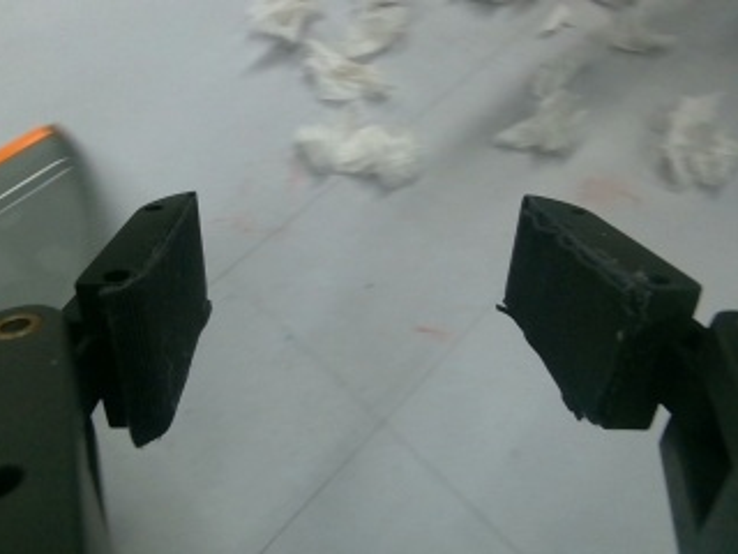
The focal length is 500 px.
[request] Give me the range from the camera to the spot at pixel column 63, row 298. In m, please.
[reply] 0.207 m from the camera.
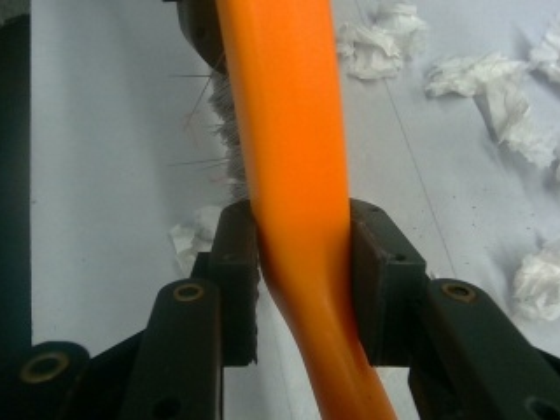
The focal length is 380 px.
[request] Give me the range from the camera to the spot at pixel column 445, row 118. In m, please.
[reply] 0.216 m from the camera.
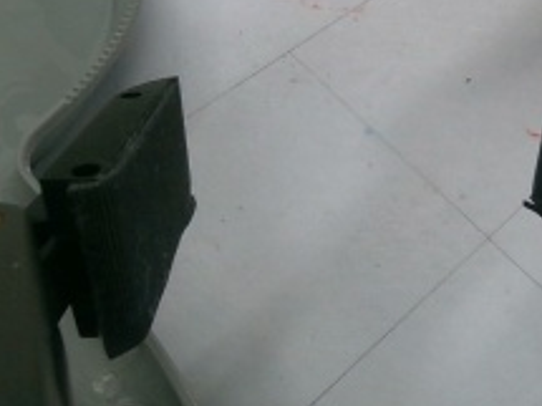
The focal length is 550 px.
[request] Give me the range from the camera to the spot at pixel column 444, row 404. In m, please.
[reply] 0.139 m from the camera.
